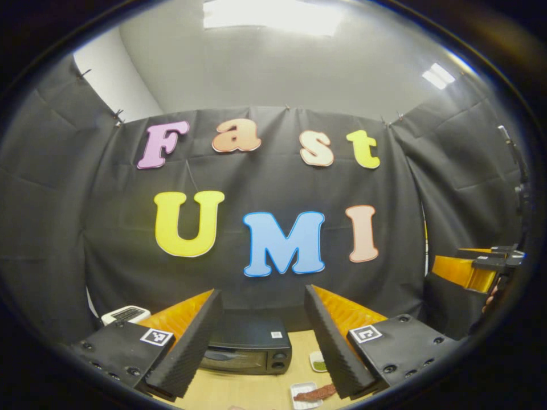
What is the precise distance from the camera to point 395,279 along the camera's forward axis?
2.425 feet

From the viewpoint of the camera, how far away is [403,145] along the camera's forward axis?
0.742 m

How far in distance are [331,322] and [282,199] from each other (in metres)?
0.757

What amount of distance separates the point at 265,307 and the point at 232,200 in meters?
0.579

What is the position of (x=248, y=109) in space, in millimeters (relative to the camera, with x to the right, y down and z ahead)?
(-135, -644, 938)

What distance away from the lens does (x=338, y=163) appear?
35.92 inches

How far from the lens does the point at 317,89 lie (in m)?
1.883

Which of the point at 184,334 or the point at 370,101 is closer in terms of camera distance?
the point at 184,334

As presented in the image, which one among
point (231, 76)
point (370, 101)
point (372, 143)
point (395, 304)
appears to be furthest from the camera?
point (370, 101)

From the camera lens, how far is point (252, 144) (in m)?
0.876

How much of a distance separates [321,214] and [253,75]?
210.7cm

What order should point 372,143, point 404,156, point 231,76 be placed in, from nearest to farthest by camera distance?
point 404,156 → point 372,143 → point 231,76

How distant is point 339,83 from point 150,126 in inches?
86.83

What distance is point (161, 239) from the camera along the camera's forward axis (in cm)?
70.5

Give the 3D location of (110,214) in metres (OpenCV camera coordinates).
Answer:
(-0.864, 0.058, 0.685)

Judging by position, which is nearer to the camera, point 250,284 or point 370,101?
point 250,284

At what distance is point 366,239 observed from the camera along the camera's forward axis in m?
0.820

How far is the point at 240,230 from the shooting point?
0.778m

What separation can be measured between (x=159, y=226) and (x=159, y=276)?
0.272m

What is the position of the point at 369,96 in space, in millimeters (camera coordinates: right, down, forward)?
(1364, -1683, 1826)

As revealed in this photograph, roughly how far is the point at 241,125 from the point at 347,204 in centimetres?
72.3

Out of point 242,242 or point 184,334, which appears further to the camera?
point 242,242

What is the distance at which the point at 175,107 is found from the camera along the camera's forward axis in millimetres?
2087
